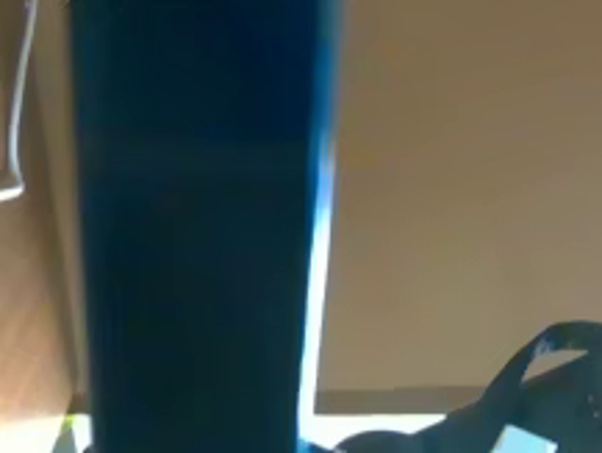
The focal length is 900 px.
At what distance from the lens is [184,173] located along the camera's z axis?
0.045m

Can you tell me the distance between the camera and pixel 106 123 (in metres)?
0.044

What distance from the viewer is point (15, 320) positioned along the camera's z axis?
0.781 metres

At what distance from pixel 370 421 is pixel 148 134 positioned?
98.0 cm

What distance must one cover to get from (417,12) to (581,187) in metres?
0.245

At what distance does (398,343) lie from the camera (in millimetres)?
985

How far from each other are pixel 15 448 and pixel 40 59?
394 millimetres

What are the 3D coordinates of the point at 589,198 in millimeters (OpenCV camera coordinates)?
(290, -29, 944)

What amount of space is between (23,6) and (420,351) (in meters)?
0.550

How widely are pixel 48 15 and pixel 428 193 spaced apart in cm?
43.3

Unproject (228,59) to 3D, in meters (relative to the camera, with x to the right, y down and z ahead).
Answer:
(-0.004, -0.008, 0.043)

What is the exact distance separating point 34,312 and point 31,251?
0.196 feet

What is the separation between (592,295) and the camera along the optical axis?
0.974 m

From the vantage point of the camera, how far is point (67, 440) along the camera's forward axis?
0.948 meters

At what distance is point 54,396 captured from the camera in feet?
2.938

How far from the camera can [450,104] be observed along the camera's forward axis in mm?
912

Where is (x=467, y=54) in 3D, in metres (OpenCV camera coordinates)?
(0.161, -0.170, 0.899)

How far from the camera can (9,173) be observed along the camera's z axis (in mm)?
793
